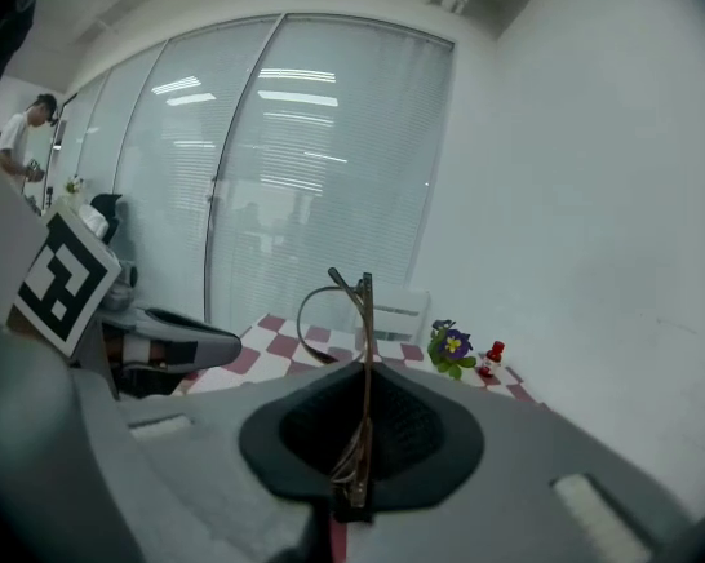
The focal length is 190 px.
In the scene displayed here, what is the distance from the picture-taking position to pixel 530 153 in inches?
16.77

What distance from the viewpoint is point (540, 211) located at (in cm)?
42.3

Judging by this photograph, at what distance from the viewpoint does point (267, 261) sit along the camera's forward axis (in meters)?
0.919

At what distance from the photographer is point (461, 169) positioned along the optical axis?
2.533ft

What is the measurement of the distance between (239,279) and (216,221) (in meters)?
0.322

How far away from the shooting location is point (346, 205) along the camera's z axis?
0.853 metres

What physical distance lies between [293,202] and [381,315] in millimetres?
677

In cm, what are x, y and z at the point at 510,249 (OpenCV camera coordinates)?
(52.8, -9.9, 53.0)

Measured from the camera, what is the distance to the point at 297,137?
76.6cm

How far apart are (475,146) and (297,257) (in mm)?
995

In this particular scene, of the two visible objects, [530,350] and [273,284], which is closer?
[530,350]

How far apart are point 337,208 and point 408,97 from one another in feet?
2.237

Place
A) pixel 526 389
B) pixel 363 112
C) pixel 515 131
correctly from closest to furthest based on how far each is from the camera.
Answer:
pixel 526 389 < pixel 515 131 < pixel 363 112

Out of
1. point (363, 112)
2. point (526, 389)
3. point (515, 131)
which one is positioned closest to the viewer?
point (526, 389)

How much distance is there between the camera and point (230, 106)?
0.702 metres

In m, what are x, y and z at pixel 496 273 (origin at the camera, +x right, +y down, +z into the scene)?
(0.502, -0.023, 0.580)

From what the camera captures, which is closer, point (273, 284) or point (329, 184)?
point (329, 184)

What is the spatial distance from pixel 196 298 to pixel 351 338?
39.58 inches

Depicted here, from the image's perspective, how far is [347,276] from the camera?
0.933 meters

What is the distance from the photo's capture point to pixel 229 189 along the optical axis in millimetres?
828

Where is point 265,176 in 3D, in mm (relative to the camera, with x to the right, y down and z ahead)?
(-420, -489, 814)

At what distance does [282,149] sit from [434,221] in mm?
823

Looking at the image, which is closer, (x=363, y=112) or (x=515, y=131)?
(x=515, y=131)
